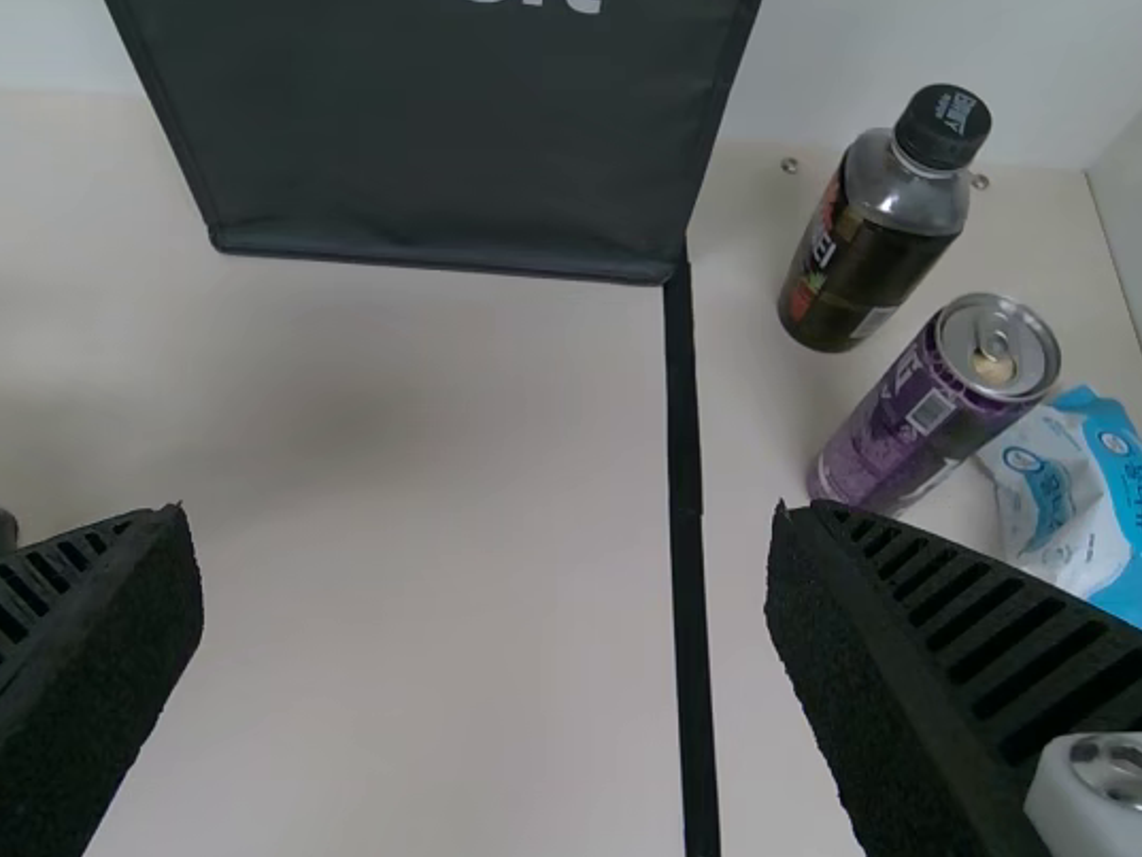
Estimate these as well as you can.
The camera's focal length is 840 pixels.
### what depth is the blue-white packet at
(in inches) A rough figure will do. Use a full sentence.
Looking through the camera, the blue-white packet is about 17 inches away.

### Which sits closer to the camera, the purple can or the bottle, in this frame? Use a full sentence.
Of the purple can and the bottle, the shallower in depth is the purple can.

### How wide is the bottle from the gripper's point of view? (in inches) A rough figure will do. Use a full sentence.
From the image, the width of the bottle is estimated at 3 inches.

### What is the real-world size of the bottle at its longest? (in inches) A rough figure will do. Use a full sentence.
The physical length of the bottle comes to roughly 6 inches.

